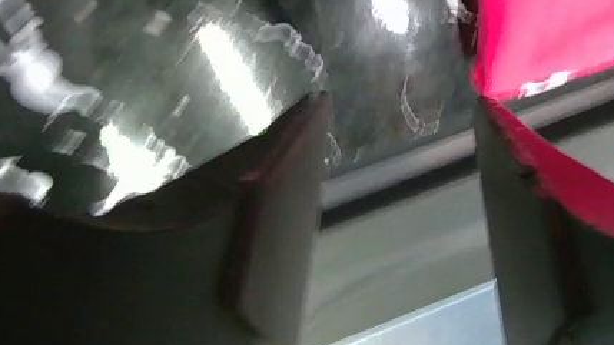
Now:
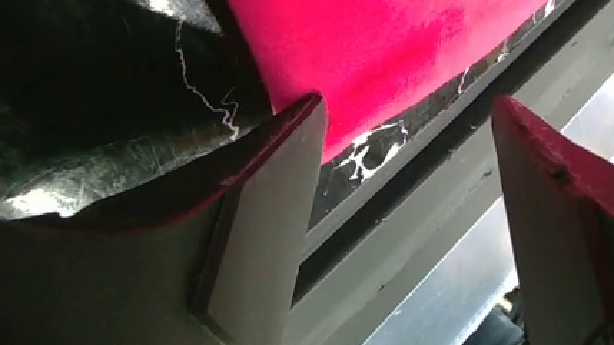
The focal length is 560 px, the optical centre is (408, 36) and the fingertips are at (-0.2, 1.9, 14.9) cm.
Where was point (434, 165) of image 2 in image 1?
[606, 122]
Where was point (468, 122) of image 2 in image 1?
out of view
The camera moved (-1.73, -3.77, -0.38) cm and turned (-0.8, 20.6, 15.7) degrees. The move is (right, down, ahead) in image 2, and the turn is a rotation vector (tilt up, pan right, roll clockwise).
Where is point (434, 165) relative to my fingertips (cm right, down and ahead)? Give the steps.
Same point in image 1: (606, 122)
Lens distortion: small
Corrected for the turn = (606, 122) rotated by (0.8, -20.6, -15.7) degrees = (413, 82)
Disparity in y = 82 − 165 = -83 px
Pixels from centre = 82 − 36 = 46 px
Depth = (focal length × move down − pixels from centre × move ahead) ÷ disparity = (560 × (-3.77) − 46 × (-0.38)) ÷ (-83) = (-2111.2 − (-17.48)) ÷ (-83) = -2093.72 ÷ (-83) = 25.2 cm
Right of the camera = (x − centre x) × depth ÷ focal length = (434 − 408) × 25.2 ÷ 560 = 1.2 cm
Down from the camera = (y − centre y) × depth ÷ focal length = (165 − 36) × 25.2 ÷ 560 = 5.8 cm
From the fingertips = (right, down, depth) − fingertips = (1.2, 5.8, 25.2) − (-0.2, 1.9, 14.9) = (1.4, 3.9, 10.3) cm
Between the fingers? no
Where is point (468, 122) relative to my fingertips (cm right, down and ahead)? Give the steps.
Same point in image 1: out of view, so can't triangulate
Estimated depth ≈ 26.7 cm
Right of the camera = (x − centre x) × depth ÷ focal length = (468 − 408) × 26.7 ÷ 560 = 2.9 cm
Down from the camera = (y − centre y) × depth ÷ focal length = (122 − 36) × 26.7 ÷ 560 = 4.1 cm
From the fingertips = (right, down, depth) − fingertips = (2.9, 4.1, 26.7) − (-0.2, 1.9, 14.9) = (3.1, 2.2, 11.8) cm
Between the fingers? no
